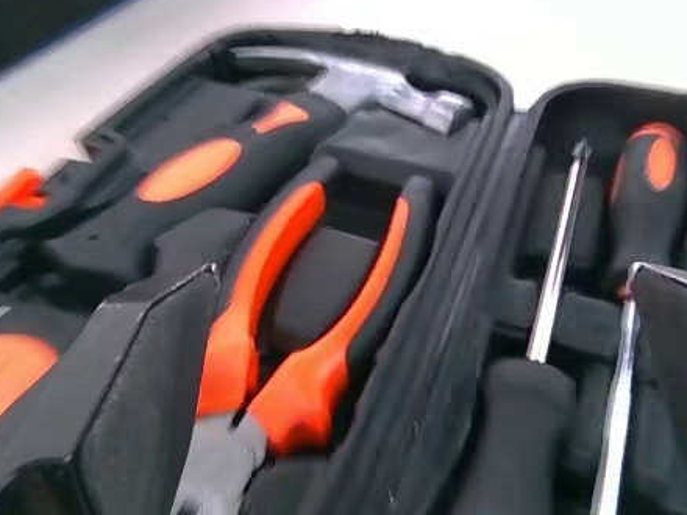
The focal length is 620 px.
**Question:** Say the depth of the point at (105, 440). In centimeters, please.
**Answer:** 6.4

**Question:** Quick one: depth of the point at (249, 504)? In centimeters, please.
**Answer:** 13.4

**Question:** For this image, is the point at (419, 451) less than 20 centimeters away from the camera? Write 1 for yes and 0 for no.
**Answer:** 1

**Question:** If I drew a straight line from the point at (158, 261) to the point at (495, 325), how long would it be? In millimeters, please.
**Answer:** 99

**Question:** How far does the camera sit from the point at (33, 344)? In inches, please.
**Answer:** 6.3

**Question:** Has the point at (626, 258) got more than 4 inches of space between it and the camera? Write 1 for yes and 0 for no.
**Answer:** 1

